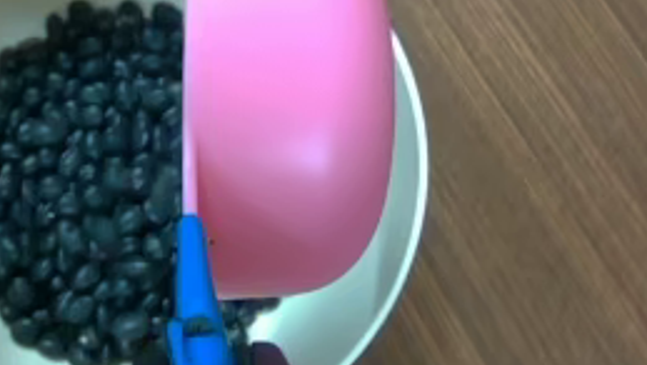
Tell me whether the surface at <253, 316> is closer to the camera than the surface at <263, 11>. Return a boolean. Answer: False
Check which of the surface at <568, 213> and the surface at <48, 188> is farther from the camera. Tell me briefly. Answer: It's the surface at <568, 213>.
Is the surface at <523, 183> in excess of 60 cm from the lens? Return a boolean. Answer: False
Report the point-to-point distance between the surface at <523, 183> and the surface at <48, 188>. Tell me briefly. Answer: My estimate is 19.4 cm.
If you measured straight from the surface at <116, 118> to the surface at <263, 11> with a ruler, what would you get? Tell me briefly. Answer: Roughly 15.4 cm in a straight line.
